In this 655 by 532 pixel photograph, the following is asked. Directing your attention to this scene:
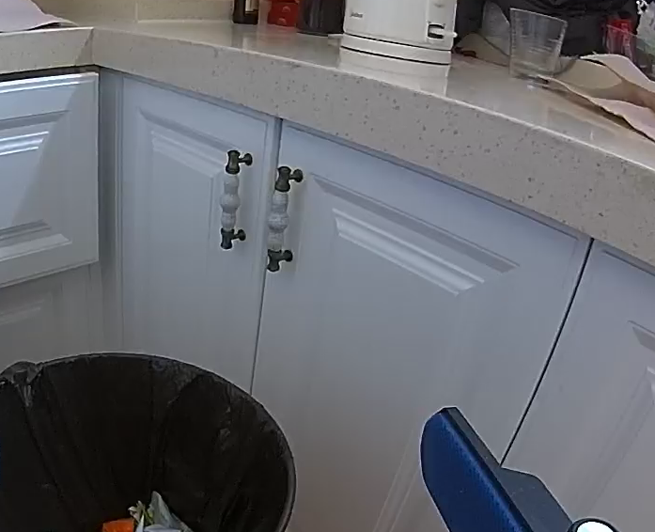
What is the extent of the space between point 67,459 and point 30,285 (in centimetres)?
49.0

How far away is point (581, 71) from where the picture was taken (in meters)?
0.663

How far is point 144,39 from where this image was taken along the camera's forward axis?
2.236 feet

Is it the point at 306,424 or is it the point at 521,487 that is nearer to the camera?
the point at 521,487

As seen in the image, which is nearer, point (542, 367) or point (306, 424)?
point (542, 367)

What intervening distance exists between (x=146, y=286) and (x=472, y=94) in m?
0.591

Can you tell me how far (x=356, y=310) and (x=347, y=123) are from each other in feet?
0.637

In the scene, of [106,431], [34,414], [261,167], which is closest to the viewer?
[34,414]

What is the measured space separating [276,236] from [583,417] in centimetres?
35.6

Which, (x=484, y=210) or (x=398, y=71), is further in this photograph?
(x=398, y=71)

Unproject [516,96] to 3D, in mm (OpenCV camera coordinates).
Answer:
(190, -162, 531)

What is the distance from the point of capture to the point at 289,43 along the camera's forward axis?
2.303 feet

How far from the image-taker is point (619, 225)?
36.7 centimetres

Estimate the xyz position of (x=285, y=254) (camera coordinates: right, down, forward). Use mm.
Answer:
(-46, -13, 632)

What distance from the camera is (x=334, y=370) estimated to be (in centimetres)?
64.1

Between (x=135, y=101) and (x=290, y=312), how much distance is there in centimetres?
38.1

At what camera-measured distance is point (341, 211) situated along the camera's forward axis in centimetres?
57.8

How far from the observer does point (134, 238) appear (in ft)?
2.828

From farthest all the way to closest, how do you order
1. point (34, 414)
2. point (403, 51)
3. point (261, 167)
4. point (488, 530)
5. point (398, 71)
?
point (403, 51) > point (261, 167) > point (398, 71) > point (34, 414) > point (488, 530)

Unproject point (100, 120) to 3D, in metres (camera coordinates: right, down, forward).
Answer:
(-0.354, -0.233, 0.848)

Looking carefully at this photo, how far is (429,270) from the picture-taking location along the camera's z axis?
525 mm

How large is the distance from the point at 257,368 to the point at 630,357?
0.468 metres

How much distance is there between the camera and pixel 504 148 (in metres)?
0.412
